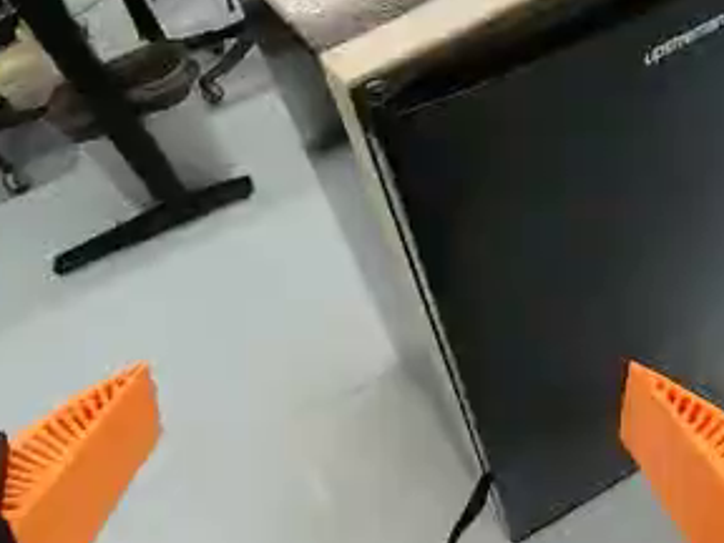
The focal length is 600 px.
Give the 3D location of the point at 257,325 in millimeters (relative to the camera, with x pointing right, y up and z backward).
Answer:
(-217, -113, -1290)

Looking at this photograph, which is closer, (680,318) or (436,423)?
(680,318)

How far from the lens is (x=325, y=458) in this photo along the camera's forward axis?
1.046 meters

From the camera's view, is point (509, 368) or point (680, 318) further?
point (680, 318)

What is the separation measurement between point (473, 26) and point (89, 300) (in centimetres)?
135.3

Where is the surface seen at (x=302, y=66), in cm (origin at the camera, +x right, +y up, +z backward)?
(-4.7, 16.7, -48.5)

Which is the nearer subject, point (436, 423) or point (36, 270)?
point (436, 423)

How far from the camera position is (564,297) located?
54.6 centimetres

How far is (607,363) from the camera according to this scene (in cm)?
66.1

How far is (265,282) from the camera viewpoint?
1373 millimetres

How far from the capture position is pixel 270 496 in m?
1.026

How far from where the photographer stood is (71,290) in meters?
1.537

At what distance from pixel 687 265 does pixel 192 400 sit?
929mm

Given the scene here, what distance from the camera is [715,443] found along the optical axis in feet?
0.455

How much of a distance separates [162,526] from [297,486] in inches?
9.34

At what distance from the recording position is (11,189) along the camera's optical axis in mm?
1938

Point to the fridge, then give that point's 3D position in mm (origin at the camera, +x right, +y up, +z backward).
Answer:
(632, 172), at (220, 81, -473)

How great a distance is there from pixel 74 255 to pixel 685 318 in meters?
1.442
